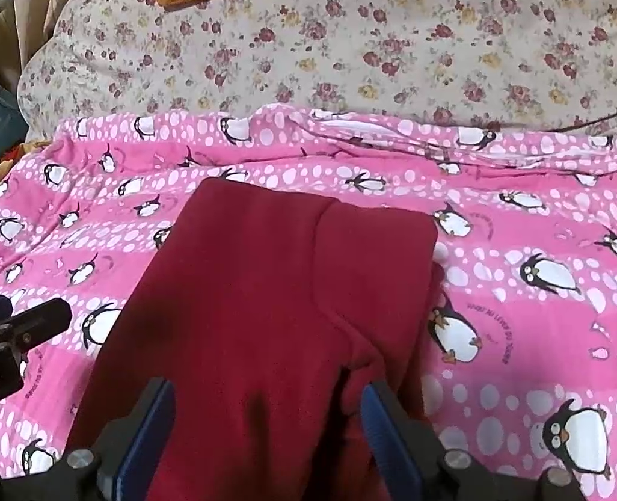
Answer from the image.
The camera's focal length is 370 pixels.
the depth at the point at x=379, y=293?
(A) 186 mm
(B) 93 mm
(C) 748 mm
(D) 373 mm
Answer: A
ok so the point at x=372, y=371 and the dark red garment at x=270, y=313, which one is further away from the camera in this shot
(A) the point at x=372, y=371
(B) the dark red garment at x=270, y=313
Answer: B
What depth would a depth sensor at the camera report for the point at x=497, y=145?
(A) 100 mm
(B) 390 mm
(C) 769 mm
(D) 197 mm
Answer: B
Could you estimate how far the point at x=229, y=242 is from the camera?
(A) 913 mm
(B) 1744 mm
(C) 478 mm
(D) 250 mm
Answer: D
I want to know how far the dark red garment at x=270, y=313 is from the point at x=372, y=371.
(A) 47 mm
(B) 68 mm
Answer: B
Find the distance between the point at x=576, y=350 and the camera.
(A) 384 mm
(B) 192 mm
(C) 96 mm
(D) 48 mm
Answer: B
